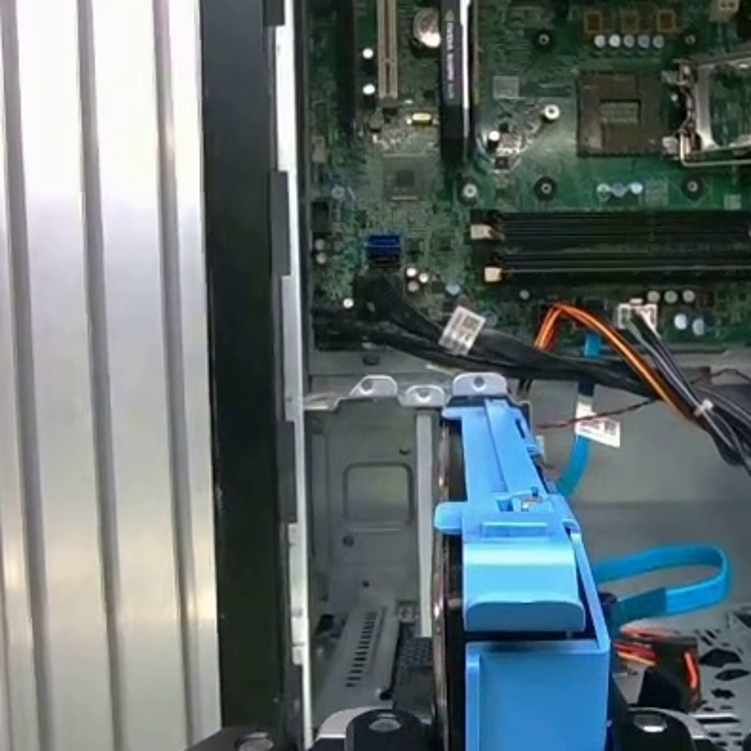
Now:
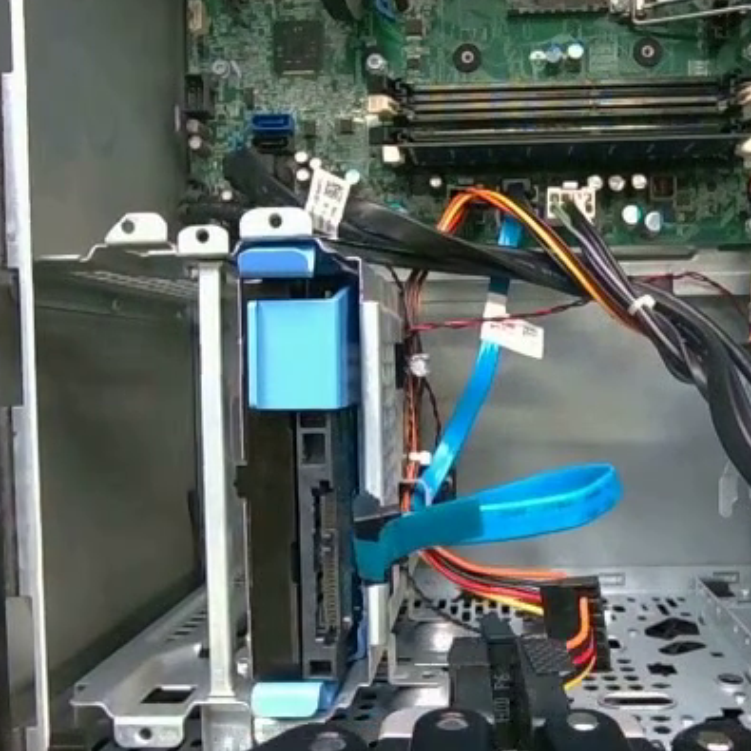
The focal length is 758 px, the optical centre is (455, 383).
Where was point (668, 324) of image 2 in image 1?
[724, 423]
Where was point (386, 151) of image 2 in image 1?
[488, 272]
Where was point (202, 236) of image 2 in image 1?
[423, 393]
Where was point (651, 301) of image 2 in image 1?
[710, 404]
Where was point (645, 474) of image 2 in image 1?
[686, 528]
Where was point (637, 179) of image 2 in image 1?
[687, 294]
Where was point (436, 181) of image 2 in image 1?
[524, 294]
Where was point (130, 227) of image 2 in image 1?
[368, 386]
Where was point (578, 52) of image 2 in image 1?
[638, 188]
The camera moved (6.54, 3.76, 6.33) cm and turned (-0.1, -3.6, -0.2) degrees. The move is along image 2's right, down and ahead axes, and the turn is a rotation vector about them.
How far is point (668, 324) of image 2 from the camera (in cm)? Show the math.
In image 1: (724, 423)
Lens distortion: small
Without the rotation = (724, 423) rotated by (0.1, 3.6, 0.2) degrees = (779, 424)
Disparity in x = 779 - 668 = 111 px
Pixels from centre = 779 - 455 = 324 px
Depth = (focal length * move right - pixels from centre * move ahead) / disparity = (758 * 6.54 - 324 * 6.33) / 111 = (4957.32 - 2050.92) / 111 = 2906.4 / 111 = 26.2 cm
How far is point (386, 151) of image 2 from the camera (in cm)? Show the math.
In image 1: (488, 272)
Lens distortion: small
Without the rotation = (488, 272) rotated by (0.1, 3.6, 0.2) degrees = (536, 270)
Disparity in x = 536 - 386 = 150 px
Pixels from centre = 536 - 455 = 81 px
Depth = (focal length * move right - pixels from centre * move ahead) / disparity = (758 * 6.54 - 81 * 6.33) / 150 = (4957.32 - 512.73) / 150 = 4444.59 / 150 = 29.6 cm
